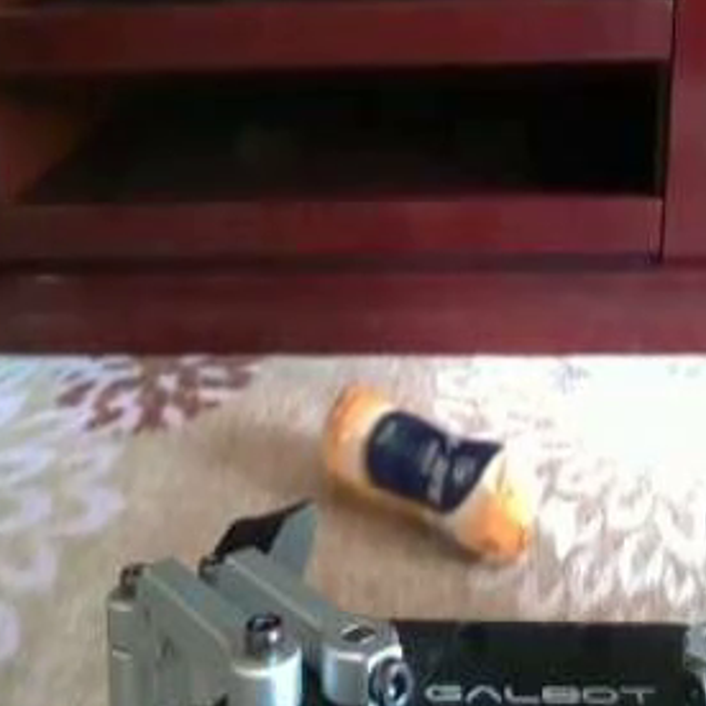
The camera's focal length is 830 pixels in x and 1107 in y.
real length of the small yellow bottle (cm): 18.1
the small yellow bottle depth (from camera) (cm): 63.1
